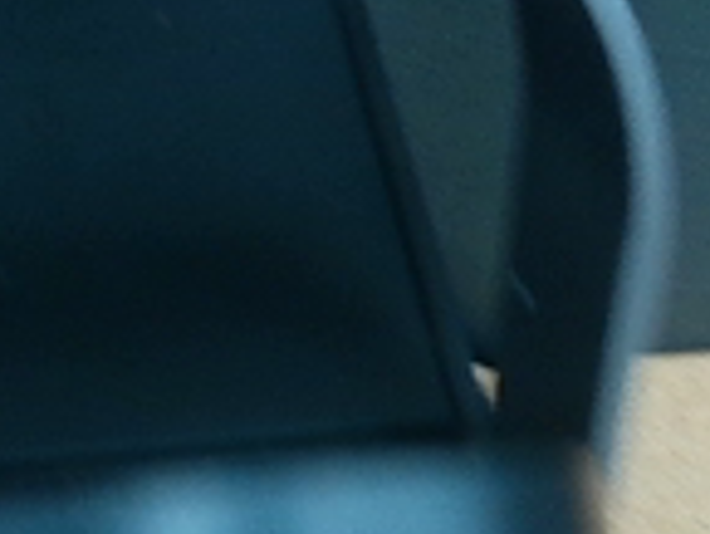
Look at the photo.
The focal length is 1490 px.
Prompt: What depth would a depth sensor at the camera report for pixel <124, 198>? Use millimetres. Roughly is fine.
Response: approximately 243 mm

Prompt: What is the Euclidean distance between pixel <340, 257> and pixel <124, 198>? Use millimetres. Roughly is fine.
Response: approximately 37 mm

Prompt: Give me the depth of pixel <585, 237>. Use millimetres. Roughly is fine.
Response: approximately 172 mm

